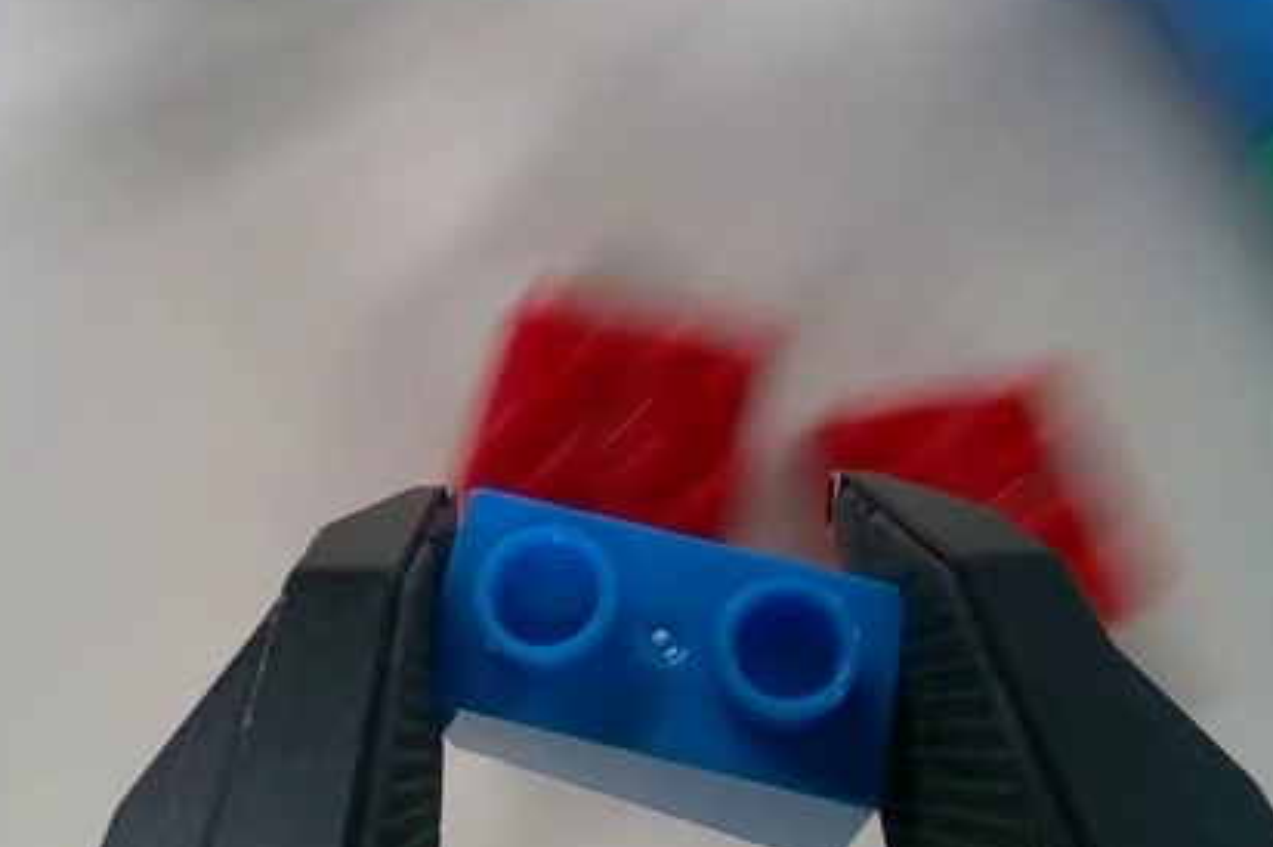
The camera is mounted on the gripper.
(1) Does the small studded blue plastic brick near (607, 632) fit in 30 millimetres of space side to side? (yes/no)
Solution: Yes
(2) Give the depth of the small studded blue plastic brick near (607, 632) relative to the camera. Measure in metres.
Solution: 0.084 metres
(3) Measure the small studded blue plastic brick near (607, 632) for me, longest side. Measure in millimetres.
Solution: 32 millimetres
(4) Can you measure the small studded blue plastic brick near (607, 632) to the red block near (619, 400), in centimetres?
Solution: 5.5 centimetres
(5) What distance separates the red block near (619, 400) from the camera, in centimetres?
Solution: 13.6 centimetres
